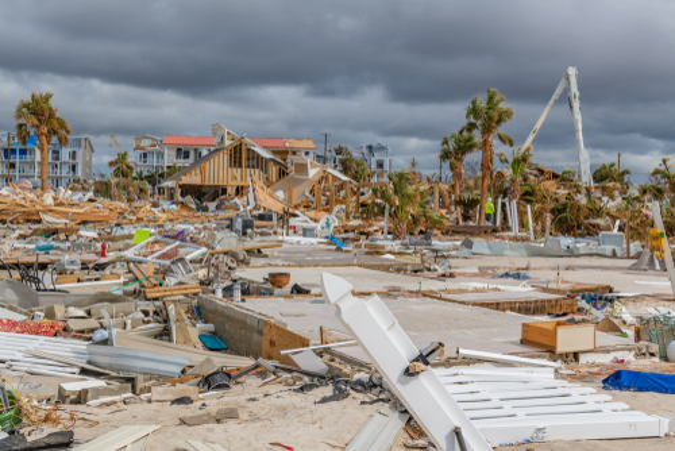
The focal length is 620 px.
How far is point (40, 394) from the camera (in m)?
6.730
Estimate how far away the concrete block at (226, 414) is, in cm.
571.9
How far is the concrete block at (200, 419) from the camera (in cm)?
559.8
